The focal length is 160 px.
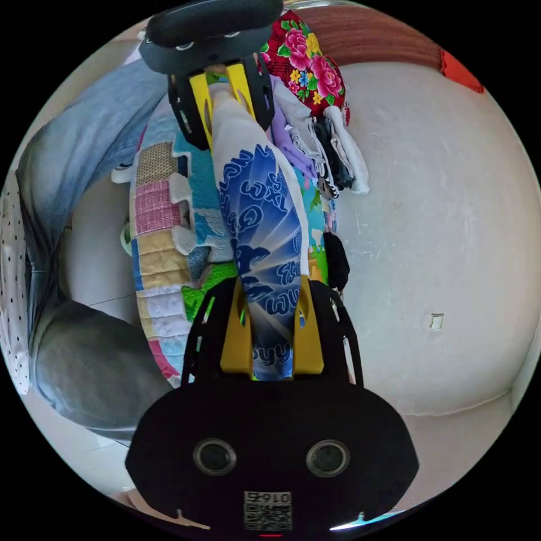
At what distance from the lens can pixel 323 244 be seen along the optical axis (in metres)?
0.72

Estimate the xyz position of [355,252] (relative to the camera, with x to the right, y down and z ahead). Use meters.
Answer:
(0.572, -0.152, 0.978)

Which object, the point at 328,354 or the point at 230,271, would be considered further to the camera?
the point at 230,271

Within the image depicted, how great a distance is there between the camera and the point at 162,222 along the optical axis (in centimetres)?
18.1

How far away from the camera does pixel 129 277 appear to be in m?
0.52

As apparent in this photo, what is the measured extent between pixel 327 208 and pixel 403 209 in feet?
1.69

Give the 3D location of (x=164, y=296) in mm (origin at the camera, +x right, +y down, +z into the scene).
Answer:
(-146, 29, 187)

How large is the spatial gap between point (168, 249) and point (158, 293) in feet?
0.20

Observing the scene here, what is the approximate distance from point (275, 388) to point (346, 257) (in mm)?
1113

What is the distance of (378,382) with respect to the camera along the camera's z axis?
1.05m

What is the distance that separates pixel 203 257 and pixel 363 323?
122.4 centimetres

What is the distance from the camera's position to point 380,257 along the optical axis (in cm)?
89.5

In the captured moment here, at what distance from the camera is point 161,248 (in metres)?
0.18

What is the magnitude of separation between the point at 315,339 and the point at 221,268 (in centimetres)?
17.4

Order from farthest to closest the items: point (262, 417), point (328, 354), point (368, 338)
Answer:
point (368, 338) → point (328, 354) → point (262, 417)

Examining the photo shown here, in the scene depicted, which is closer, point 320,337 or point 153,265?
point 320,337

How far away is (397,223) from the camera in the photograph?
785 millimetres

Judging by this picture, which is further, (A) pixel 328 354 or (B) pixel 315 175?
(B) pixel 315 175

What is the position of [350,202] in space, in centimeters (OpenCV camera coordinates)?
(52.7, -48.1, 91.1)

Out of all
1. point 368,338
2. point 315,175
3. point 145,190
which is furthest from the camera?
point 368,338

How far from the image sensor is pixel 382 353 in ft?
3.27

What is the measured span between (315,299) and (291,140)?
503 mm

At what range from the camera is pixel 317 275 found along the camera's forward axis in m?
0.61
